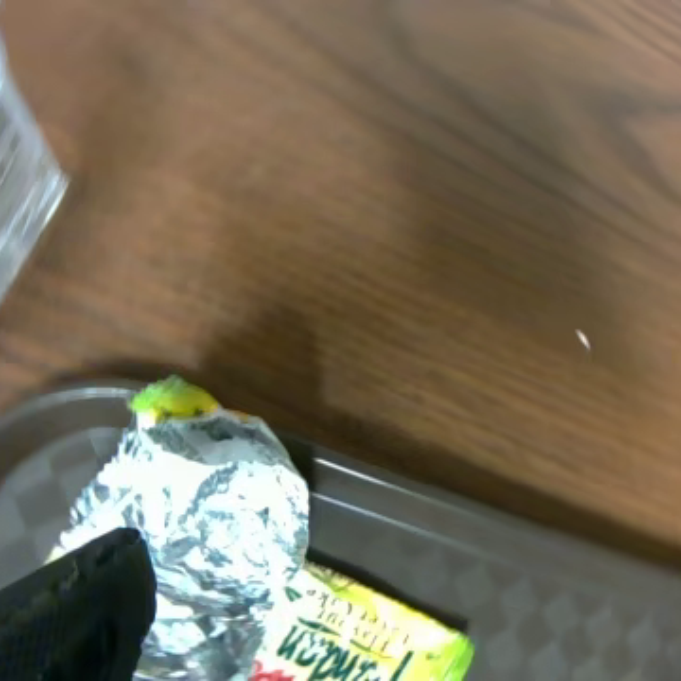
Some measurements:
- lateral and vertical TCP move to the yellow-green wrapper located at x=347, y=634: left: 27 mm, then down: 99 mm
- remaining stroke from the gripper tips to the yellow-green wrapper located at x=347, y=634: 65 mm
